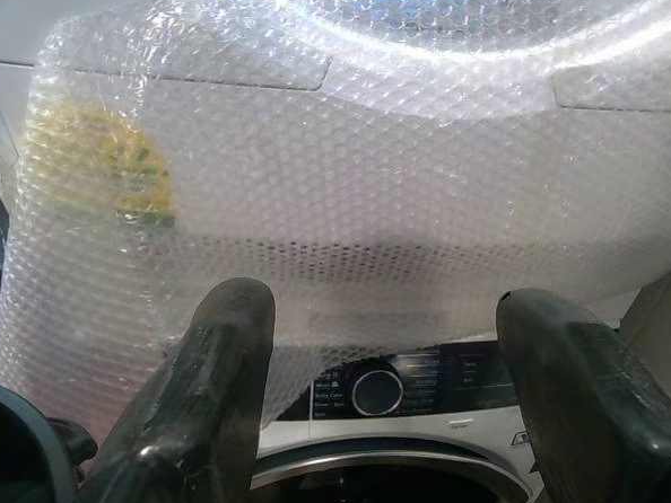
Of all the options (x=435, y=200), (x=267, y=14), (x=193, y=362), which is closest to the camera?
(x=193, y=362)

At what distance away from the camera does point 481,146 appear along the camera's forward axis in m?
0.279

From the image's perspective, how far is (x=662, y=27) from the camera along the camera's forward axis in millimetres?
266

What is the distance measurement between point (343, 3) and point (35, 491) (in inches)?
12.06

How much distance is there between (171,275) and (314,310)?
4.55 inches

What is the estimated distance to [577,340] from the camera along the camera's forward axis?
72 mm

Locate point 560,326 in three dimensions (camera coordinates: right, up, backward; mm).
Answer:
(39, -13, -78)

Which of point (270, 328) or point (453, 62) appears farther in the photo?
point (453, 62)

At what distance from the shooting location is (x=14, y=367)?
318 millimetres

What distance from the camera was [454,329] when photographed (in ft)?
1.305

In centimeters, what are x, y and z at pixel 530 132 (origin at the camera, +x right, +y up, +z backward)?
(12.2, 7.5, -28.1)

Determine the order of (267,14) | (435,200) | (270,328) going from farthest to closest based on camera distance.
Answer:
(435,200)
(267,14)
(270,328)

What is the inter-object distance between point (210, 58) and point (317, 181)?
9.2 cm

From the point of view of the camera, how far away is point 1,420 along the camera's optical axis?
253 mm

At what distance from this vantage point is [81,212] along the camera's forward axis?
0.895ft

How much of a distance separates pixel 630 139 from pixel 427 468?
0.397m

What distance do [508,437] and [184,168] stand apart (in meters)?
0.464

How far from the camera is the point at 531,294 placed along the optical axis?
9.6cm

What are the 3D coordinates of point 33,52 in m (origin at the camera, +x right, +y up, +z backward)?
(-0.159, 0.105, -0.243)

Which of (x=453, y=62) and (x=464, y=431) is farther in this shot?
(x=464, y=431)

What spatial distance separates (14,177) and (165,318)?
0.127 meters

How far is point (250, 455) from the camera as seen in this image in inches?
2.99

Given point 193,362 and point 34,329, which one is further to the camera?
point 34,329
